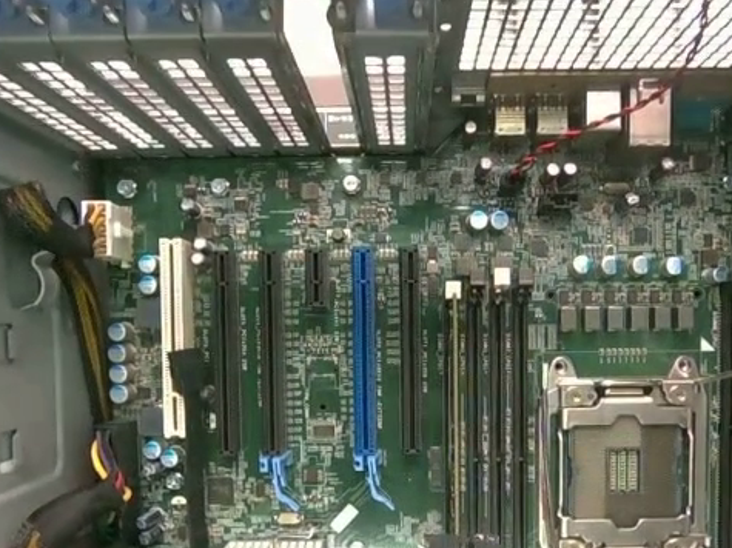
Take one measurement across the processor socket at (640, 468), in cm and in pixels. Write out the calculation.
Actual span ~ 7.7 cm
Edge pixels: (538, 468), (705, 468)
Span in the image = 705 - 538 = 167 px
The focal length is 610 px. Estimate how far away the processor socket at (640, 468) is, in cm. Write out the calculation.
Distance from the camera = focal length * actual span / span in the image = 610 * 7.7 / 167 = 28.1 cm
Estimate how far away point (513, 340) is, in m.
0.273
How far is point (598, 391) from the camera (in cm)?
27.4
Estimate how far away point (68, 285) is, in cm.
25.1
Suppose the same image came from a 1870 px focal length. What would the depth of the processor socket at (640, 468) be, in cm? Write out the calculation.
Distance from the camera = focal length * actual span / span in the image = 1870 * 7.7 / 167 = 86.2 cm
